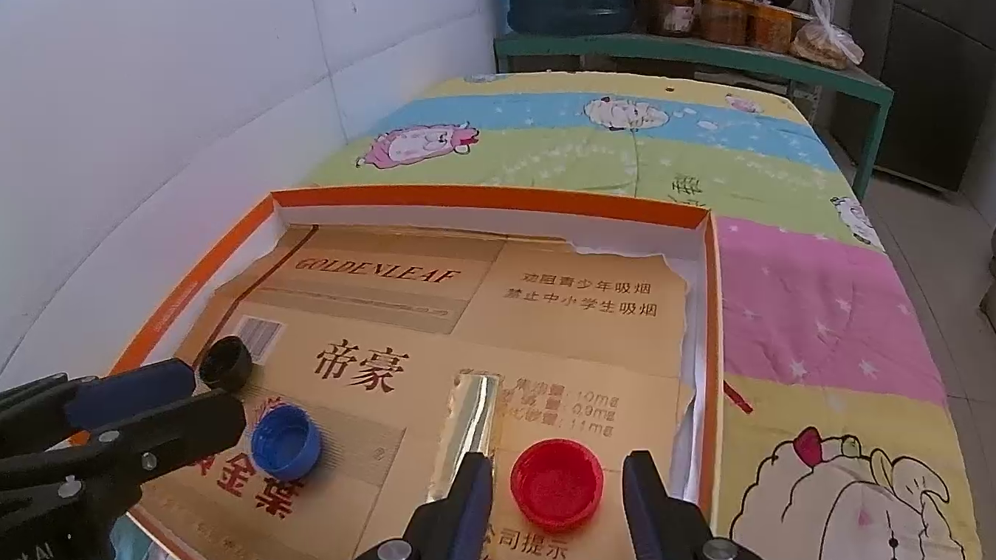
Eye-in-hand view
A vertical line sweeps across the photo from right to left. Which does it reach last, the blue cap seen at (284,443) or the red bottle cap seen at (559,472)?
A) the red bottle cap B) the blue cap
B)
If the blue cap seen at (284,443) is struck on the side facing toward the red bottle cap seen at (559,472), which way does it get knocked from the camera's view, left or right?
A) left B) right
A)
